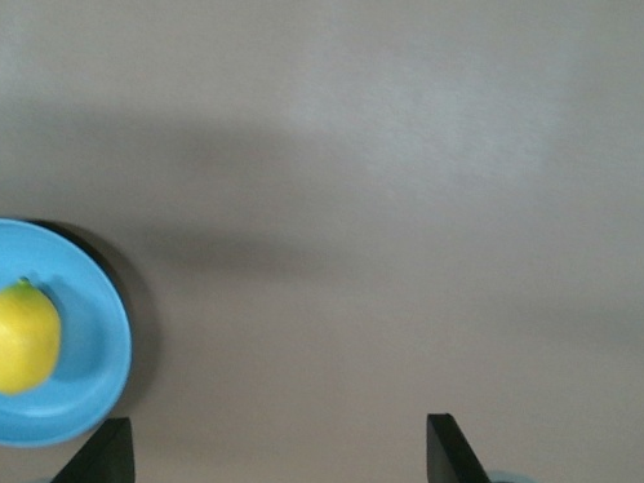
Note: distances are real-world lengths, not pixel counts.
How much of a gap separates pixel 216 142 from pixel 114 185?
0.092 meters

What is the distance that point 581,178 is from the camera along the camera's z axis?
40.3 centimetres

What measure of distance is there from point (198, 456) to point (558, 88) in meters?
0.439

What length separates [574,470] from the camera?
0.458 metres

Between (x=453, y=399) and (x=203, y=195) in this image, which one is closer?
(x=203, y=195)

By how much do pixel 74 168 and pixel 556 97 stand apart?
389 millimetres

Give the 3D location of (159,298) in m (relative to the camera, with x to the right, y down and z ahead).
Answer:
(-0.139, 0.049, 0.424)

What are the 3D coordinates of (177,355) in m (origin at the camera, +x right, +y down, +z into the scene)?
(-0.127, 0.100, 0.435)

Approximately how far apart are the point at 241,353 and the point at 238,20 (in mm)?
272

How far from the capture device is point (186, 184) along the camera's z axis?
0.404m

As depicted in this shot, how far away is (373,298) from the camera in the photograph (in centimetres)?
42.4

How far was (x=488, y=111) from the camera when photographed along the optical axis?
39.2 centimetres

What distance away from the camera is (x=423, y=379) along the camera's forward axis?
0.439m

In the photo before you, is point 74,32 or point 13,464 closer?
point 74,32

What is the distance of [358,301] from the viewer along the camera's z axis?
0.424m

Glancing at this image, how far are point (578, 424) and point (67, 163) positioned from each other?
1.623ft

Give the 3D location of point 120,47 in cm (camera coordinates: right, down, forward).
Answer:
(-15.6, -15.1, 38.2)

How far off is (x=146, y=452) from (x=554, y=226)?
410 millimetres

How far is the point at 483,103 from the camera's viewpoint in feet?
1.283

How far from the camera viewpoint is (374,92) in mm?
389

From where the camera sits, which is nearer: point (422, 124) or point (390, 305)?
point (422, 124)
